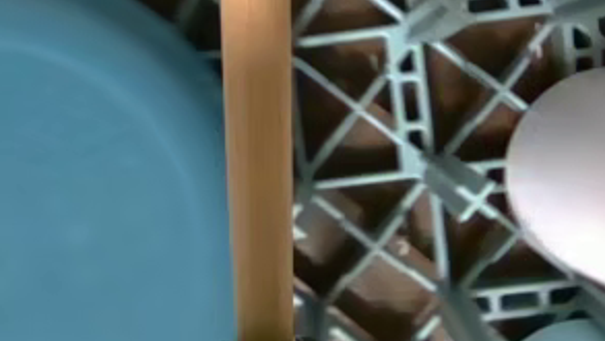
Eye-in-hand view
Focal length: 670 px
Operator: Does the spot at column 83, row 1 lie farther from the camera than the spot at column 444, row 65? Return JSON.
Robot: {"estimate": false}
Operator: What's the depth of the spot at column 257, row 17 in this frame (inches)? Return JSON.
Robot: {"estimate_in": 3.2}
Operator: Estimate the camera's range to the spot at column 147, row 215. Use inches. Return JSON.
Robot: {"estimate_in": 7.3}
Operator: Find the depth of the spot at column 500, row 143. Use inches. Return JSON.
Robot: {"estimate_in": 10.4}
